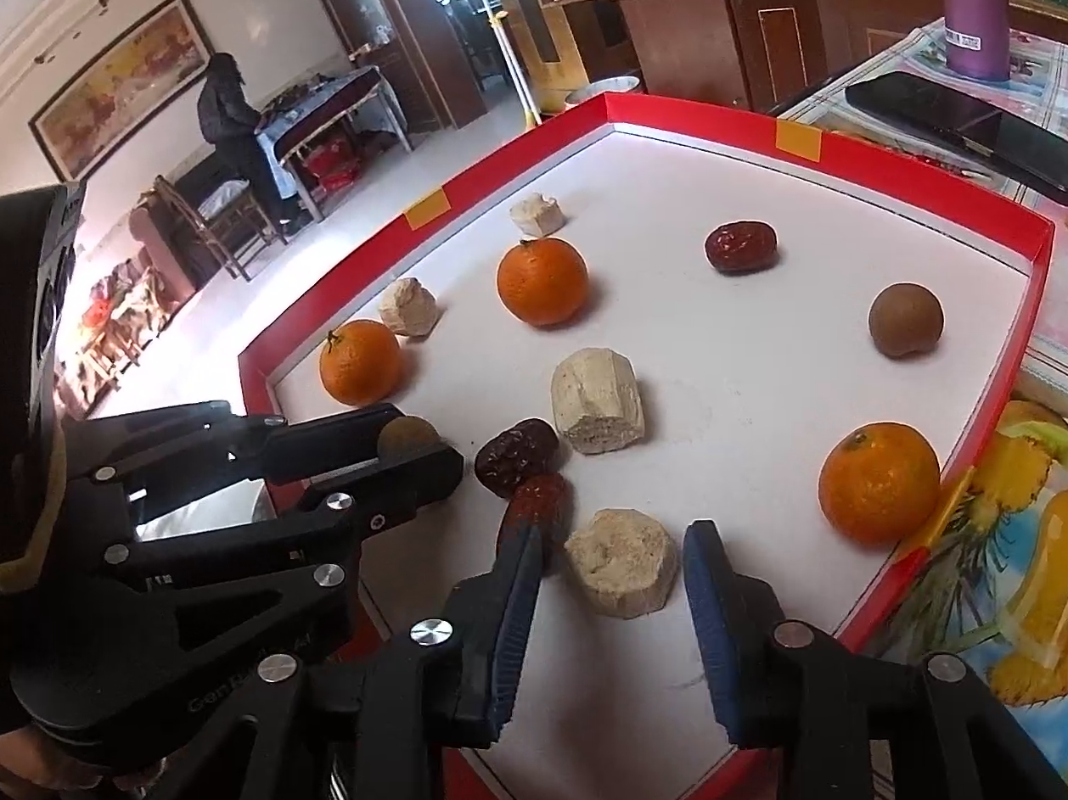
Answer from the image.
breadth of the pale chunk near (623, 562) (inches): 1.0
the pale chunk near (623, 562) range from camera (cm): 12.3
